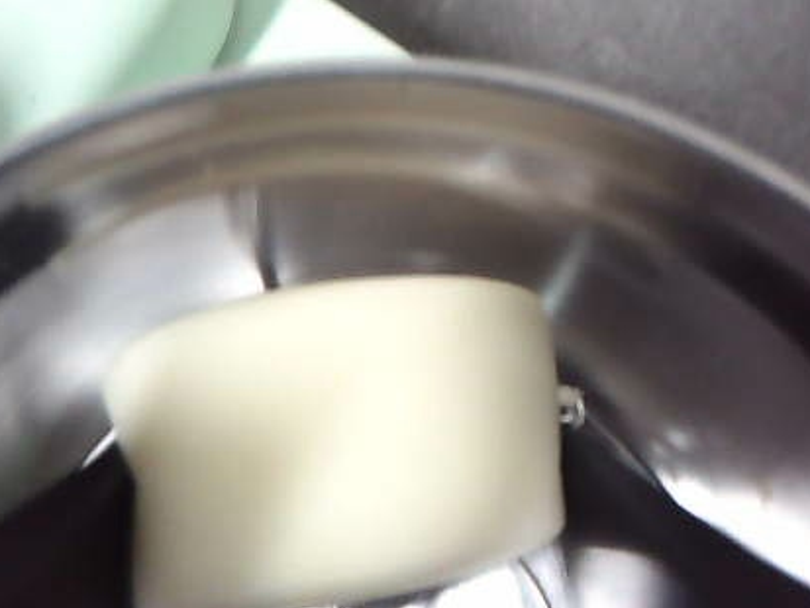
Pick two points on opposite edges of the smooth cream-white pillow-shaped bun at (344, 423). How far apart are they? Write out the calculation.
Physical span: about 3.4 cm
Endpoints: (324, 283), (370, 602)
Span in pixels = sqrt((370 - 324)^2 + (602 - 283)^2) = 322 px
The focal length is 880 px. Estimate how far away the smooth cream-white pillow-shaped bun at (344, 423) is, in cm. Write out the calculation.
Distance = focal length * physical span / span in pixels = 880 * 3.4 / 322 = 9.3 cm
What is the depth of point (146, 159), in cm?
9.6
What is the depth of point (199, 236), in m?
0.106
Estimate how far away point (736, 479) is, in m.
0.109
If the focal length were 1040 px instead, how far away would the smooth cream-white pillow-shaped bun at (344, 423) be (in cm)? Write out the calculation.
Distance = focal length * physical span / span in pixels = 1040 * 3.4 / 322 = 11.0 cm
